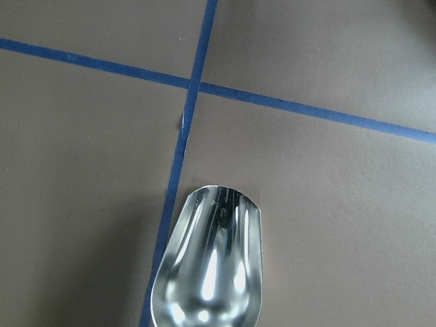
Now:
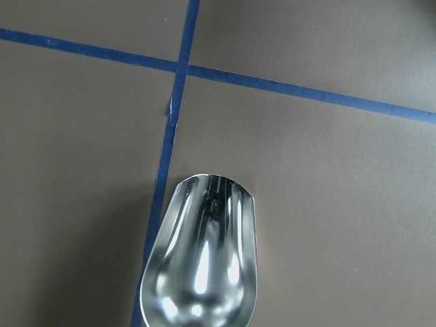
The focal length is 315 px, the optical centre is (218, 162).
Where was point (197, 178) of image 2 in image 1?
[207, 189]
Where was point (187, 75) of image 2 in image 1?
[199, 92]
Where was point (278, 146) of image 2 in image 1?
[284, 160]
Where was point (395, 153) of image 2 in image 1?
[393, 169]
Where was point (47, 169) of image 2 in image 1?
[63, 178]
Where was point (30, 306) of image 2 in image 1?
[42, 310]
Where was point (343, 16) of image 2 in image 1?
[346, 40]
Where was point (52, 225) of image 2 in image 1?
[66, 231]
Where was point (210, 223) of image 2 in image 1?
[219, 231]
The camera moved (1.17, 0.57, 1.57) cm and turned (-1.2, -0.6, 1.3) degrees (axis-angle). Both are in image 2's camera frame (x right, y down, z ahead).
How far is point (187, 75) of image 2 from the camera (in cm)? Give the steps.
In image 1: (199, 92)
Lens distortion: small
Without the rotation = (199, 92) rotated by (1.2, 0.6, -1.3) degrees = (201, 86)
Shift in x = 201 − 187 = 14 px
Pixels from centre = 201 − 218 = -17 px
Depth = (focal length × move right − pixels from centre × move ahead) / shift = (315 × 1.17 − (-17) × 1.57) / 14 = (368.55 − (-26.69)) / 14 = 395.24 / 14 = 28.2 cm
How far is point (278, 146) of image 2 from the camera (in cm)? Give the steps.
In image 1: (284, 160)
Lens distortion: small
Without the rotation = (284, 160) rotated by (1.2, 0.6, -1.3) degrees = (287, 152)
Shift in x = 287 − 278 = 9 px, too small to triangulate
Depth ≈ 29.9 cm
